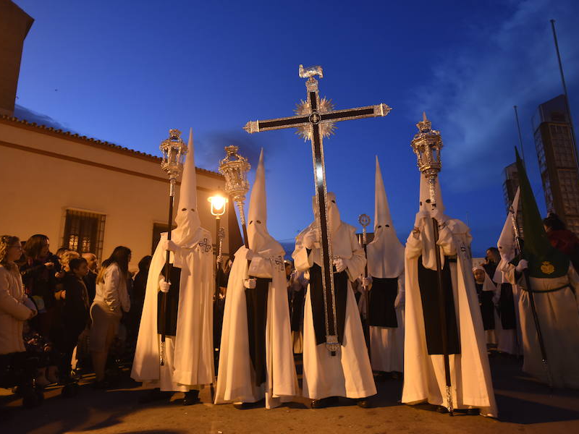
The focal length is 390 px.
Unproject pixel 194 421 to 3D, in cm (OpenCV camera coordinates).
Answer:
(-92, 198, 379)

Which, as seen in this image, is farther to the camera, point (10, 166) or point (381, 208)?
point (10, 166)

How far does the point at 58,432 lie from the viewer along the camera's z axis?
3.58 m

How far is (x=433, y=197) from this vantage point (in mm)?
4085

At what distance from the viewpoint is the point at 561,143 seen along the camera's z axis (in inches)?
823

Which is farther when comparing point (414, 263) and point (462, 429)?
point (414, 263)

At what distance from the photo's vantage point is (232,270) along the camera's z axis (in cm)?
486

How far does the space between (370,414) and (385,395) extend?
94 centimetres

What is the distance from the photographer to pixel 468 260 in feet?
13.7

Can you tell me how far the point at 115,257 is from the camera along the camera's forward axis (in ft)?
18.9

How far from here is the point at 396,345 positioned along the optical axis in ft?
19.8

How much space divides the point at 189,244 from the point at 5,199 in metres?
9.84

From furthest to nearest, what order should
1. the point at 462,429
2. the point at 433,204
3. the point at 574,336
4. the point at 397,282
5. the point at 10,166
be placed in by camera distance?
the point at 10,166 → the point at 397,282 → the point at 574,336 → the point at 433,204 → the point at 462,429

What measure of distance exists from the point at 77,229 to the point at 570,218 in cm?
2245

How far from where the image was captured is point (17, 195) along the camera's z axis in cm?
1215

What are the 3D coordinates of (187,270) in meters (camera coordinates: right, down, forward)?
(-1.34, 0.70, 5.13)

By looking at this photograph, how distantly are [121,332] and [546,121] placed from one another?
2350cm

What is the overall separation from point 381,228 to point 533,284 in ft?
7.63

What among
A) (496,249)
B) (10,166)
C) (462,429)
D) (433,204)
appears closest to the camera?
(462,429)

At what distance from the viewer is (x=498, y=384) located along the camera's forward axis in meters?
5.14

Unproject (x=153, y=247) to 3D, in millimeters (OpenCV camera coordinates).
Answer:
(-5174, 1168, 14919)

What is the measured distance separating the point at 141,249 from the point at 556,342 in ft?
42.4
